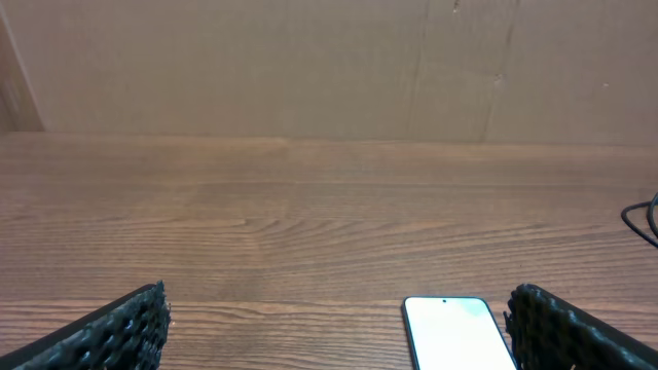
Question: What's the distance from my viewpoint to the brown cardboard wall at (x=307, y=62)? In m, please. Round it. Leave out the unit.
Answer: 0.56

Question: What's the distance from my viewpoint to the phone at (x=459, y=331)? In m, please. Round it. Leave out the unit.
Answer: 0.27

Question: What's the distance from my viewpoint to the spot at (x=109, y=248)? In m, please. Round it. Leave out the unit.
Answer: 0.35

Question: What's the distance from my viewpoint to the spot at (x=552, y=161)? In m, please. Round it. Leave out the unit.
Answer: 0.57

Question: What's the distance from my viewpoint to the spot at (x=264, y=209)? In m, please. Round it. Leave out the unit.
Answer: 0.42

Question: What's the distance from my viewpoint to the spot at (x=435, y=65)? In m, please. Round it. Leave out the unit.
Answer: 0.57

